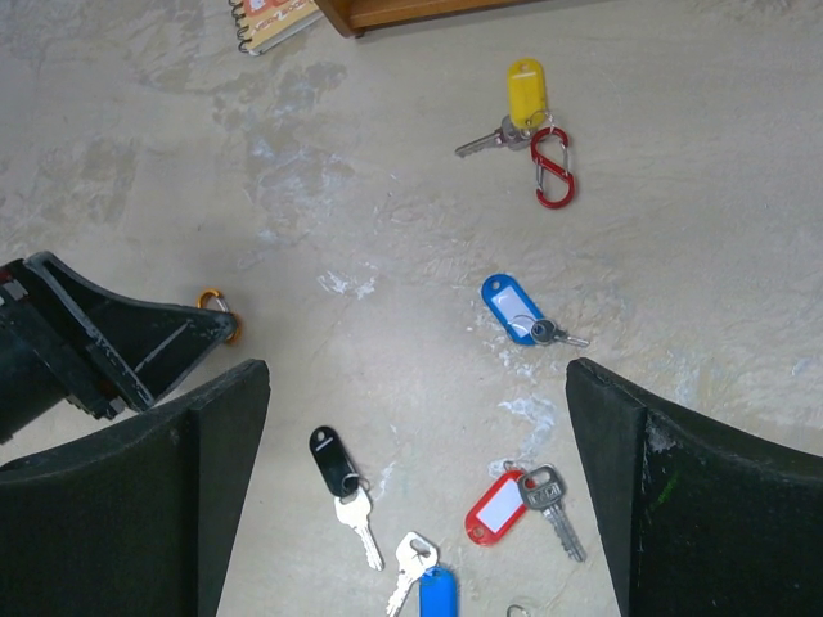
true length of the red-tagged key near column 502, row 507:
0.040 meters
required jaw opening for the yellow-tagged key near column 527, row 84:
0.022 meters
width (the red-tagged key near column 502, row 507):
0.022 meters
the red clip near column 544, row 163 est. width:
0.018 meters
